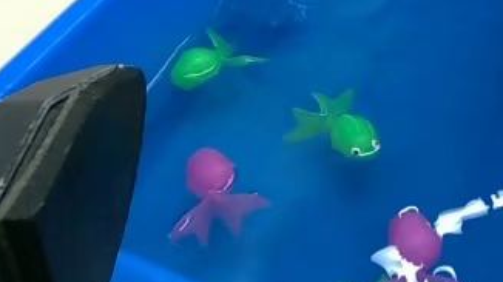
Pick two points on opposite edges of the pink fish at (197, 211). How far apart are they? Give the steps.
Actual span ≈ 3.3 cm
Opposite edges: (170, 237), (235, 175)
Apparent span = √((235 - 170)² + (237 - 175)²) = 90 px
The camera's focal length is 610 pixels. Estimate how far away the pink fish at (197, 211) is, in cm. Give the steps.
Distance = focal length · actual span / apparent span = 610 · 3.3 / 90 = 22.4 cm
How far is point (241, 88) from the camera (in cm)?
26.4
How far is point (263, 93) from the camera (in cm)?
26.2
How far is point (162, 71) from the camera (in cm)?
26.2
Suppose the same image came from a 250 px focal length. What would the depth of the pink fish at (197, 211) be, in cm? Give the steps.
Distance = focal length · actual span / apparent span = 250 · 3.3 / 90 = 9.2 cm
